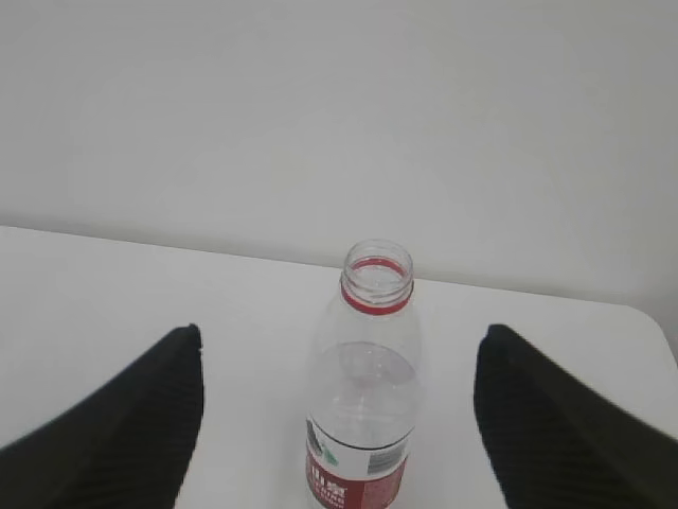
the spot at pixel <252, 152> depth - 0.47 m
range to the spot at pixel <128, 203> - 0.53 m
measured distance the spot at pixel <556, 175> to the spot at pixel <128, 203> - 0.41 m
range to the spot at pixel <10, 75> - 0.45 m
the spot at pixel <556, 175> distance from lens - 0.44 m
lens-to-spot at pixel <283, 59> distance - 0.40 m
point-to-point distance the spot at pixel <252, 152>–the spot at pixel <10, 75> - 0.21 m
